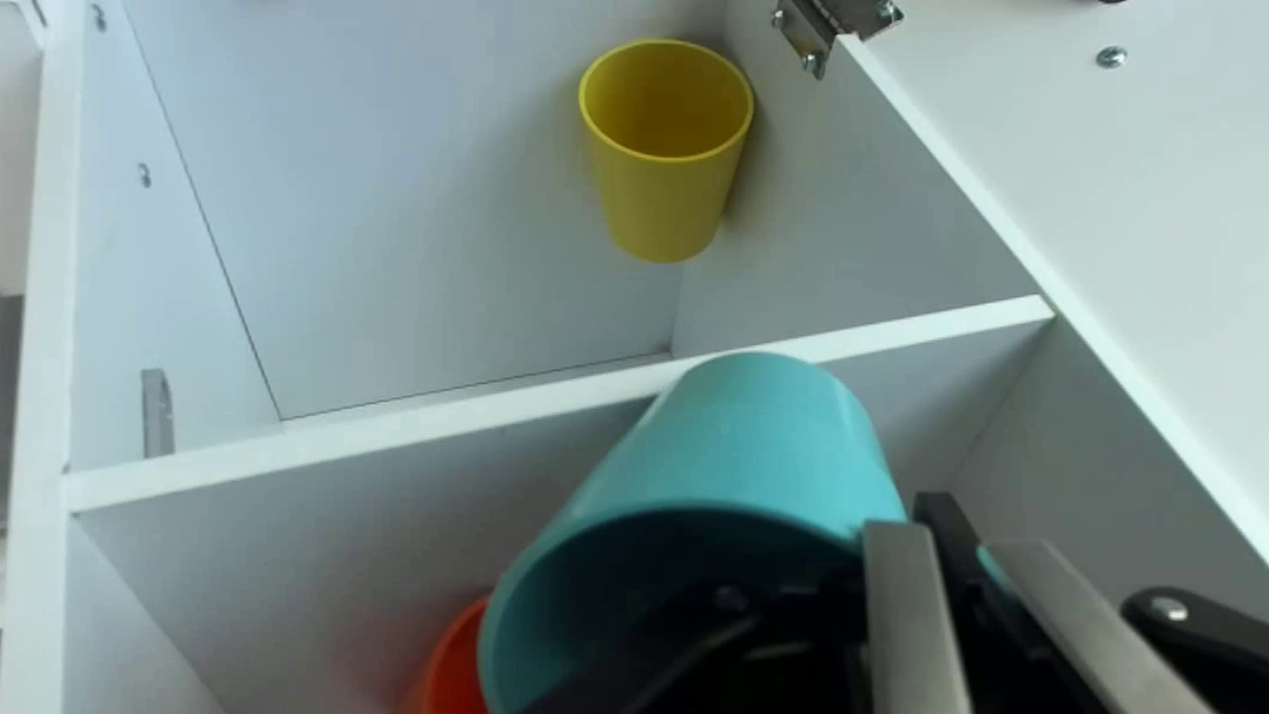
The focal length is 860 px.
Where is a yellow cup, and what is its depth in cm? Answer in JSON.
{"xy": [663, 177], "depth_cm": 38.7}
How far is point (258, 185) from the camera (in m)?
0.385
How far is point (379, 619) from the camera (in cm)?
23.8
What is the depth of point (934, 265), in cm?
30.2
